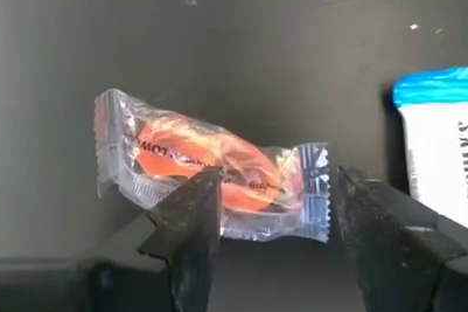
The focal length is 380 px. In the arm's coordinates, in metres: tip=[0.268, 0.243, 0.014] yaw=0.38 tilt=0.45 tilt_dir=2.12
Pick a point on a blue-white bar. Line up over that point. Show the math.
Blue-white bar: at (460, 152)
Spot straight below the gripper: (279, 186)
Error right in the picture ≈ 0.053 m
Error up in the picture ≈ 0.010 m
Picture right, in the arm's axes = (cos(yaw), sin(yaw)) = (cos(0.38), sin(0.38)) = (0.929, 0.371)
Picture up, in the arm's axes = (-sin(yaw), cos(yaw)) = (-0.371, 0.929)
Move = error right * picture right + error up * picture up = 0.053 * (0.929, 0.371) + 0.010 * (-0.371, 0.929) = (0.046, 0.029) m
Goal = tip + move = (0.268, 0.243) + (0.046, 0.029) = (0.314, 0.272) m
Length of the move = sqrt(0.046^2 + 0.029^2) = 0.054 m
Lined up already (within 0.02 m)? 0.054 >= 0.02, so no
